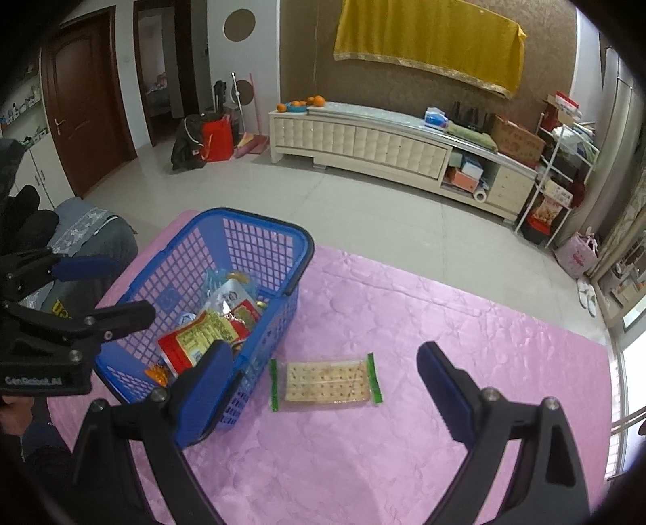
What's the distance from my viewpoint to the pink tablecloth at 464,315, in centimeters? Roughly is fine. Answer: ~36 cm
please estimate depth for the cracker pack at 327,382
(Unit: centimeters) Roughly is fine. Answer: ~28 cm
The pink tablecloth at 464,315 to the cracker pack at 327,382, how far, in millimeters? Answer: ~251 mm
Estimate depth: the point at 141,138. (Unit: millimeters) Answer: ~1819 mm
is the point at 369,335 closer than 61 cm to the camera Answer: yes
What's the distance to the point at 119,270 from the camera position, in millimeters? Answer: ~560 mm
